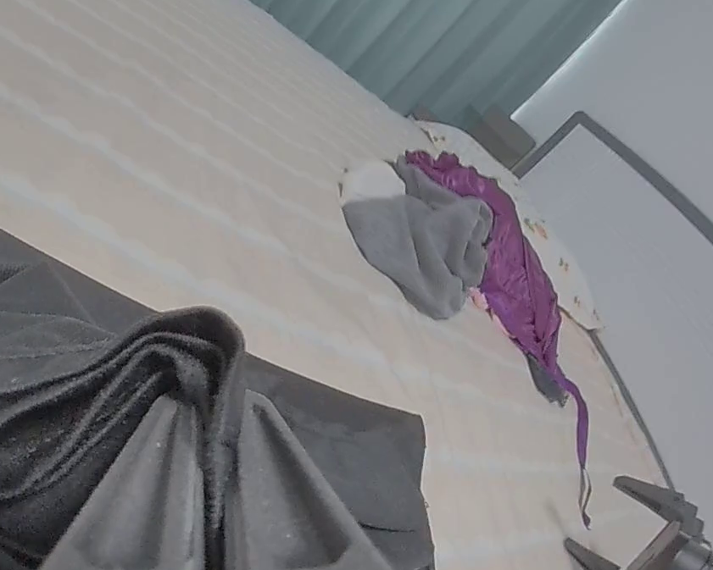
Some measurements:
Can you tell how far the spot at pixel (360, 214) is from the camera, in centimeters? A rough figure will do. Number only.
52

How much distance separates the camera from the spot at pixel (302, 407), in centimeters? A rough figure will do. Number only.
27

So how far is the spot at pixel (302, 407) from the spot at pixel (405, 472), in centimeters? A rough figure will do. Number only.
9

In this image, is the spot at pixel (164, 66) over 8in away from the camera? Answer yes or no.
Yes

